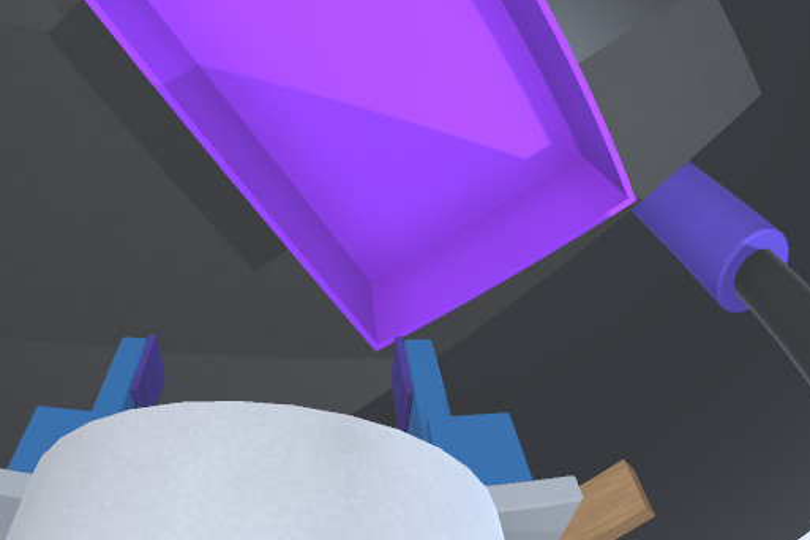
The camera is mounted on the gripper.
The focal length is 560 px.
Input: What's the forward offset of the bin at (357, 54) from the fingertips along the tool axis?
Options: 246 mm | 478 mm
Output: 246 mm
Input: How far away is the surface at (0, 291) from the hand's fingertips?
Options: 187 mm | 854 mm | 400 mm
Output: 400 mm
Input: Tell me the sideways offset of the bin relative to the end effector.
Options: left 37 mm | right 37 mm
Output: right 37 mm
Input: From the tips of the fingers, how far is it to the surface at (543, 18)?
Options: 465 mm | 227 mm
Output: 227 mm
